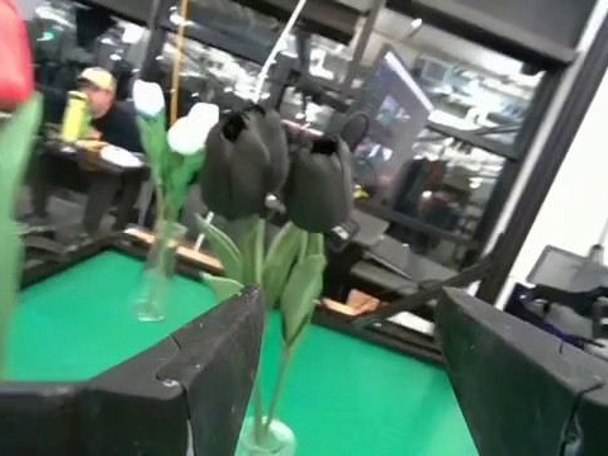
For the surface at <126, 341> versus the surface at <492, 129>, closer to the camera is the surface at <126, 341>.
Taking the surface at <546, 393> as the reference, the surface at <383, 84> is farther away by 106.6 centimeters.
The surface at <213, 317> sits 8.2 centimeters from the camera.
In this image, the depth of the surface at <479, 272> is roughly 77.2 centimeters.
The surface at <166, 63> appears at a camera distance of 329.3 centimeters.
